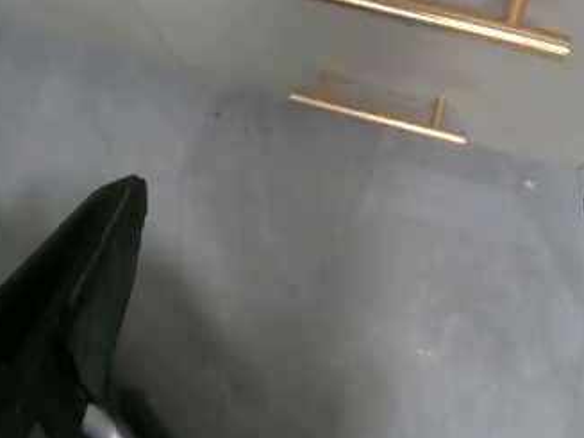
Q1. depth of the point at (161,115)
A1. 71.9 centimeters.

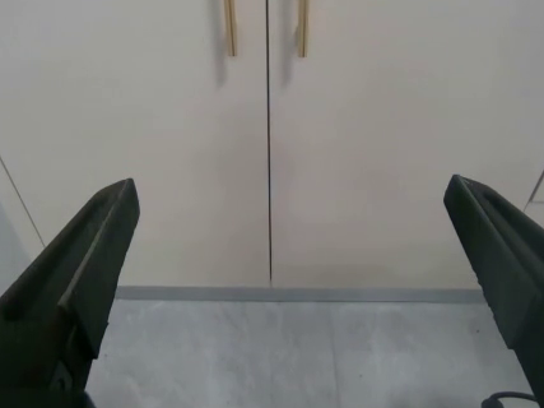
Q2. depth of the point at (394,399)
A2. 75.0 centimeters.

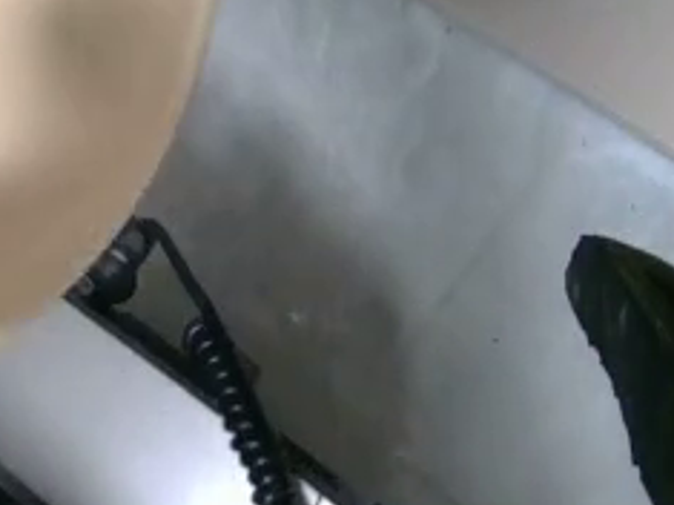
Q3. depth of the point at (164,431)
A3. 46.6 centimeters.

